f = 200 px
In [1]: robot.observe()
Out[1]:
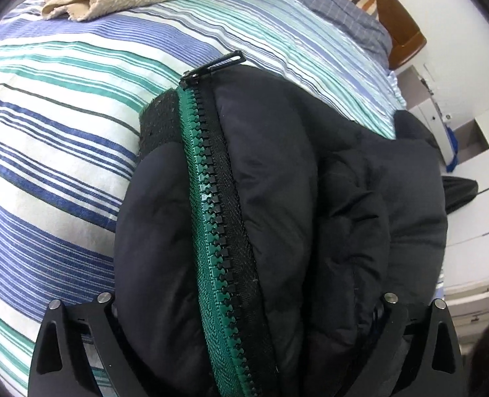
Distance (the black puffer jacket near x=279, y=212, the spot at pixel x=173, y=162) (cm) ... 4.9
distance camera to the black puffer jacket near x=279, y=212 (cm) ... 8.3
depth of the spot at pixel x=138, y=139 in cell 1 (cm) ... 10.6
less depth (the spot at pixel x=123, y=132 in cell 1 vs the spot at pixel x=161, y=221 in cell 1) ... spot at pixel x=161, y=221 in cell 1
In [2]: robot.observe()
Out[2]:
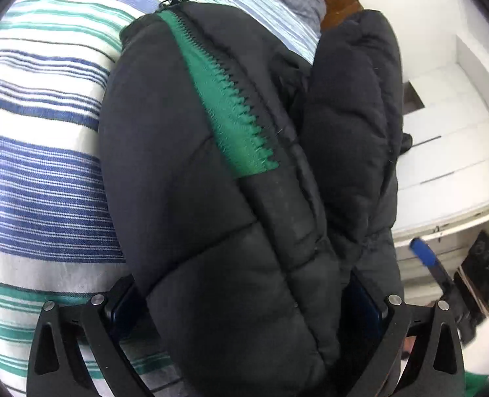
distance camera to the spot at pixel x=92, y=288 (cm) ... 7.5
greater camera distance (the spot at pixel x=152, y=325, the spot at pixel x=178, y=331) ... spot at pixel x=152, y=325
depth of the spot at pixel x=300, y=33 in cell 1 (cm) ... 34.1
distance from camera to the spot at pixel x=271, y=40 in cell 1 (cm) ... 24.3
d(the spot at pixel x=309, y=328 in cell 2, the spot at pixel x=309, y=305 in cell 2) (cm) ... 1.2
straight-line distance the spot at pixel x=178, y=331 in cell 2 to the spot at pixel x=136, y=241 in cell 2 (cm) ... 3.8
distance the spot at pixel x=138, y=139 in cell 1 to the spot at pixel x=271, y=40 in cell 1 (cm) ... 27.0
